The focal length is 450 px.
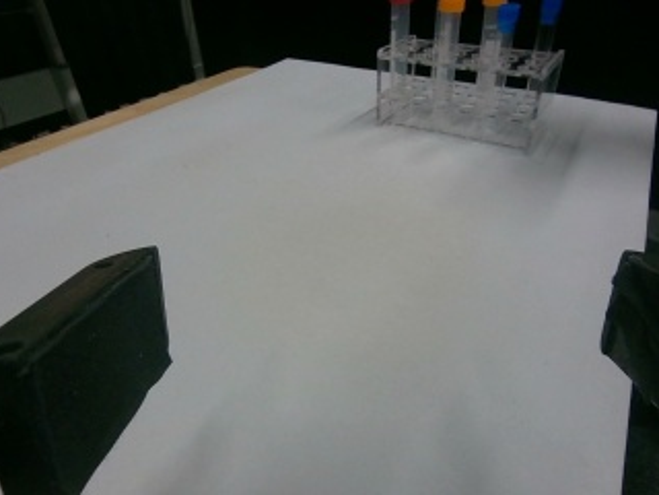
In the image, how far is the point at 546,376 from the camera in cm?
20.5

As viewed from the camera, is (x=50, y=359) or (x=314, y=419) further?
(x=314, y=419)

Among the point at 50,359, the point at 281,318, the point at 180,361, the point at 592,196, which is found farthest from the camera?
the point at 592,196

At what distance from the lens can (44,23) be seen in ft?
5.000

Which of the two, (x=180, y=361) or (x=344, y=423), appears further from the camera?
(x=180, y=361)

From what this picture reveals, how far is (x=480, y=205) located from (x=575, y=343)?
0.449 ft

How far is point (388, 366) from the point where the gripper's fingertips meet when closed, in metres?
0.114

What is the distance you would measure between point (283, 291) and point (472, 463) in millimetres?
135

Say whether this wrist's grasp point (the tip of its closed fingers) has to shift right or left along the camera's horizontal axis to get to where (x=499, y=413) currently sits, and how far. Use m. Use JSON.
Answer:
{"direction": "right", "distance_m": 0.061}

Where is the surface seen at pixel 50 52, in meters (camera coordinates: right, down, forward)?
(-0.969, -0.677, 1.572)

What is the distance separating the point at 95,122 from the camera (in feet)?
1.815

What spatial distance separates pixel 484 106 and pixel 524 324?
0.271 m

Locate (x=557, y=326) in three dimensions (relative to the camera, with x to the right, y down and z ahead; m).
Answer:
(0.119, 0.041, 0.229)

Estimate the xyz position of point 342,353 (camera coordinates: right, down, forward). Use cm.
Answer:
(0.7, 5.3, 22.3)

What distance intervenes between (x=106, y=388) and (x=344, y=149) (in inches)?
14.42

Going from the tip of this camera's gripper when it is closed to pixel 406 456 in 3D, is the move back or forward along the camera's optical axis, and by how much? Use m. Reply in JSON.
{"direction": "forward", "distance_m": 0.064}

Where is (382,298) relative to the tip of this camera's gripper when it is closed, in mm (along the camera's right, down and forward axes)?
(17, 21, 141)

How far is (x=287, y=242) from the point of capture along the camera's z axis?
0.989ft

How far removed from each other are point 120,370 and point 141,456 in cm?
12.8

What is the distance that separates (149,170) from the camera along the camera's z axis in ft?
1.310

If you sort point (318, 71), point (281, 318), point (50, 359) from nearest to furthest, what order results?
point (50, 359) < point (281, 318) < point (318, 71)

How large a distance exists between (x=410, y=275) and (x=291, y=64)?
0.511m

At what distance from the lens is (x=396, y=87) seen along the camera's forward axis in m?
0.442

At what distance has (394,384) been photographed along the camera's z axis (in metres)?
0.206

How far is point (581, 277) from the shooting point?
0.260 m

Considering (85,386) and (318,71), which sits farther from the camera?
(318,71)

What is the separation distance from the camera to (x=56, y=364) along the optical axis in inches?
2.51
